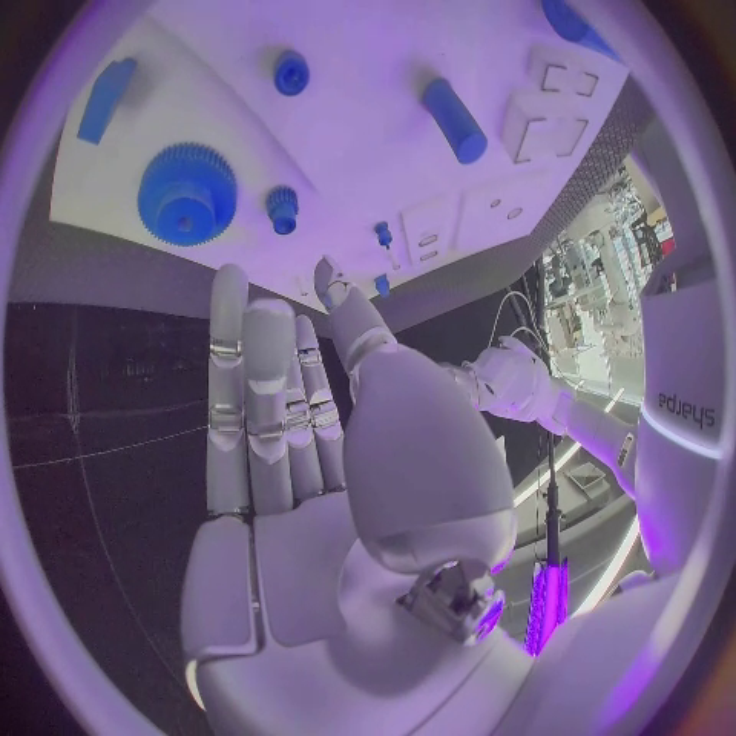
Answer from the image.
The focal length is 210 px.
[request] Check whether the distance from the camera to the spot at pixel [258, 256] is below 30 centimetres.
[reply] Yes
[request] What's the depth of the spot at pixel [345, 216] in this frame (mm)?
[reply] 163 millimetres
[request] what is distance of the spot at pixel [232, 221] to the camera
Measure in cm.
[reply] 12.1 centimetres
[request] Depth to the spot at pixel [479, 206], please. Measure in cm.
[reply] 17.3 centimetres
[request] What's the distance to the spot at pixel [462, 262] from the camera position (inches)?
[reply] 12.9 inches
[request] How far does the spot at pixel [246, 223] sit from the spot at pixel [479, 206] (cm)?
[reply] 22.3 centimetres
